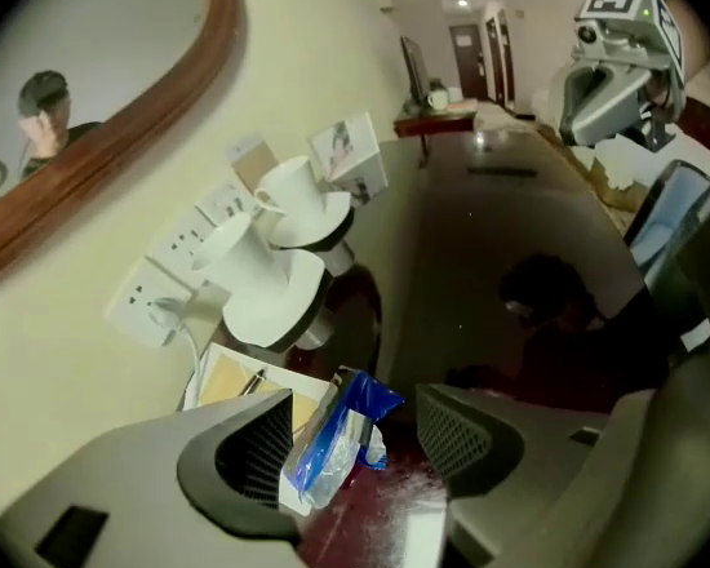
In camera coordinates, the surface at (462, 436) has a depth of 66 mm.
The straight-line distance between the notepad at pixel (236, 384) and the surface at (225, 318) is 94 mm.
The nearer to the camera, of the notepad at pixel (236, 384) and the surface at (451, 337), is the surface at (451, 337).
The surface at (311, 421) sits 114 mm from the camera.
